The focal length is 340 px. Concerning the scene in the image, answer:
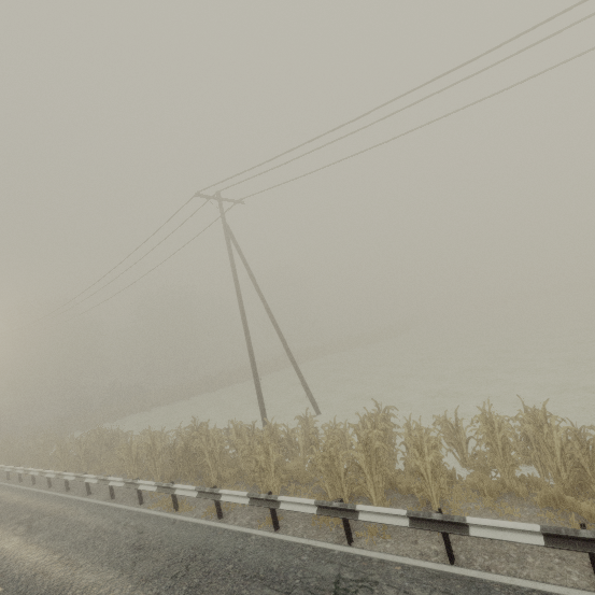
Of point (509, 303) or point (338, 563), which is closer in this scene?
point (338, 563)

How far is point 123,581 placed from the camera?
7186 millimetres

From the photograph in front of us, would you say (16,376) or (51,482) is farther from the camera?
(16,376)

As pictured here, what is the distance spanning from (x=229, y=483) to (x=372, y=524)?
5.93m

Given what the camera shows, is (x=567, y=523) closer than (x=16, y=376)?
Yes

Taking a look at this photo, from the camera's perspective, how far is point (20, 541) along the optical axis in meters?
10.2

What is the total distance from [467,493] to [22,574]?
36.1 ft

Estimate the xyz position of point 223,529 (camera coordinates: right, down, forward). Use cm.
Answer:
(-188, 583, 856)

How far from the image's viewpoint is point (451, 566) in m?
5.88

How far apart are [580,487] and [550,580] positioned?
289 cm

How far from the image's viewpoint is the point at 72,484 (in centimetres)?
1567

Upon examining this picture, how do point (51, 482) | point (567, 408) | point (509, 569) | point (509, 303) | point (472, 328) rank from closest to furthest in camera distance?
point (509, 569) < point (567, 408) < point (51, 482) < point (472, 328) < point (509, 303)

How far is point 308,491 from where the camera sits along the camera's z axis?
393 inches

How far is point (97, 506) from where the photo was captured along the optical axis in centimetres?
1192

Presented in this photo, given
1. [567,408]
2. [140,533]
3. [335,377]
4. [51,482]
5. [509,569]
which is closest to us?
[509,569]

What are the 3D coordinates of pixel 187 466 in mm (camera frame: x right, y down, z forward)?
(-4111, 6313, 12672)

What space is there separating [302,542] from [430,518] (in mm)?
2955

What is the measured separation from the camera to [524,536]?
5311mm

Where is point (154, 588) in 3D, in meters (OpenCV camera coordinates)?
(-2.86, 5.80, 6.77)
